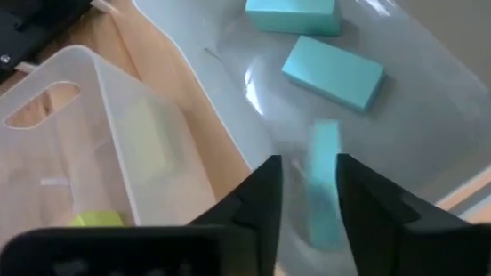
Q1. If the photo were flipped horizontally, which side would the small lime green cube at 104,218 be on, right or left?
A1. right

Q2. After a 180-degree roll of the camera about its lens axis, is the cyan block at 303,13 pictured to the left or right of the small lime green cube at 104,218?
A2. left

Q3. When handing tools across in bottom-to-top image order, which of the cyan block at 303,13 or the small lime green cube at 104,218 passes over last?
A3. the cyan block

